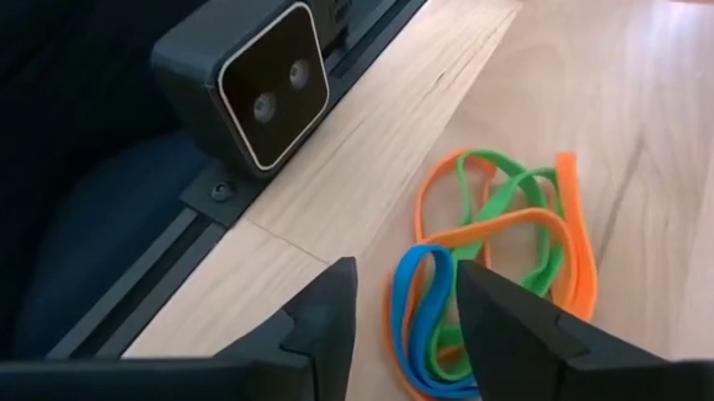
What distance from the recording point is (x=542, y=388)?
6.2cm

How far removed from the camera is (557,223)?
0.390ft

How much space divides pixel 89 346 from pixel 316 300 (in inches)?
3.44

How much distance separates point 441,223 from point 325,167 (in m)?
0.05

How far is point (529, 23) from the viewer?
7.44 inches

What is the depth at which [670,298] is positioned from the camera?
0.381 ft

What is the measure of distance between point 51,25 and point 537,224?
507mm

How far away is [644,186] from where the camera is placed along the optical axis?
0.14m

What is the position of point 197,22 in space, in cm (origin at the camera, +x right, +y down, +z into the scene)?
(-4.5, -5.0, 11.4)

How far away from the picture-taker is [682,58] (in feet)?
0.56

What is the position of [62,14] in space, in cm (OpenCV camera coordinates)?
(-30.5, -19.3, 42.5)

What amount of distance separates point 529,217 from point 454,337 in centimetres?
4.5

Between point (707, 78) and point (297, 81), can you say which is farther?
point (707, 78)

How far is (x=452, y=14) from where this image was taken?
19.6 cm

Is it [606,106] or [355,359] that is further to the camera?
[606,106]

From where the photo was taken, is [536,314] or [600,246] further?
[600,246]

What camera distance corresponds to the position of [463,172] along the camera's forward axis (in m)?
0.14
